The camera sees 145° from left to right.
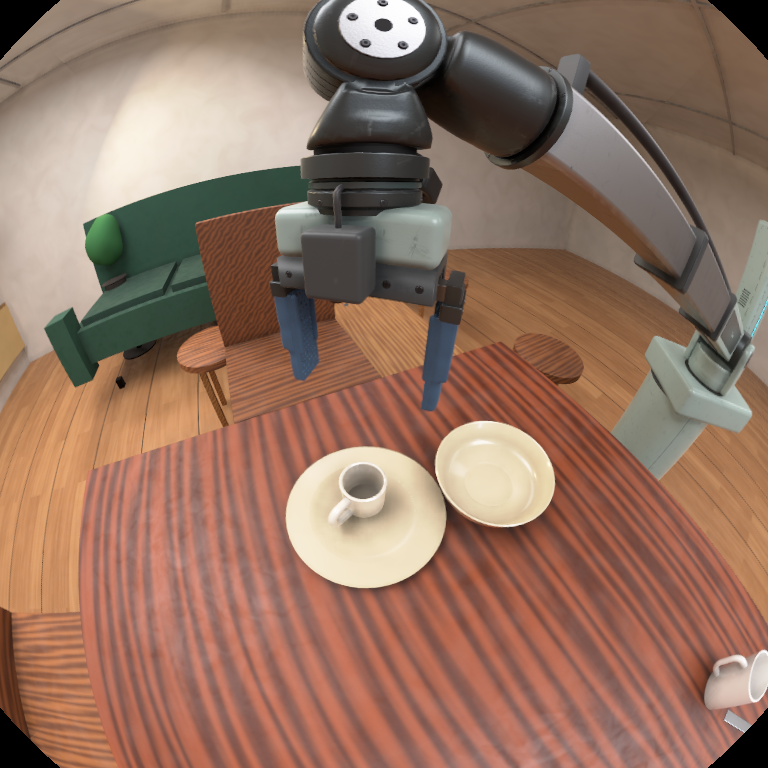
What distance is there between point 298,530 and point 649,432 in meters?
0.939

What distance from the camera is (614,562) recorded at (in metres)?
0.302

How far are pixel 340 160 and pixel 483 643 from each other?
0.447 m

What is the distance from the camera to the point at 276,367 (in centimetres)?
103.4

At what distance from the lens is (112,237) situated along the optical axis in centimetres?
138.9

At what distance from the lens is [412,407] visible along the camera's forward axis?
1.802 ft

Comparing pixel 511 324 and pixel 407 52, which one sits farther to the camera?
pixel 511 324

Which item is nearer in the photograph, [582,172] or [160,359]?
[582,172]

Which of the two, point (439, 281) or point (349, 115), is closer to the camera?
point (349, 115)

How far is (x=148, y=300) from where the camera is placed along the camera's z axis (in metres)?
1.452

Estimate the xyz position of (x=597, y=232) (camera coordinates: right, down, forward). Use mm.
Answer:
(4336, -3077, 4534)

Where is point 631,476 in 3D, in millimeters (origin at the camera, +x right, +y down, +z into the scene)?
(463, 173, 415)

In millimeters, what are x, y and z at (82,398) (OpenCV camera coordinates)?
(-2392, 115, 1548)

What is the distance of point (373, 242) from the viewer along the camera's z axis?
135 millimetres

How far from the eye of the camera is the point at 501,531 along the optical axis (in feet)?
1.197

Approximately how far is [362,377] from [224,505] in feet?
2.219

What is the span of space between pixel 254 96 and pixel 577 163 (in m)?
3.539

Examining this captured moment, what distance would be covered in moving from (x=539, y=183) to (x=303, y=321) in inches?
233.18

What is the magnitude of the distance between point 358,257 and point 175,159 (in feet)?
11.384

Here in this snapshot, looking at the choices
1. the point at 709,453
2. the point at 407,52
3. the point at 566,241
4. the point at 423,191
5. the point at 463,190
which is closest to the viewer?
the point at 407,52

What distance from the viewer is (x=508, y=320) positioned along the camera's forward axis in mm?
2481

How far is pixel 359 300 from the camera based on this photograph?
5.53 inches

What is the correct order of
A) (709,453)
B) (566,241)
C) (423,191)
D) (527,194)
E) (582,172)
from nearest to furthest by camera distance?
(582,172) < (423,191) < (709,453) < (527,194) < (566,241)
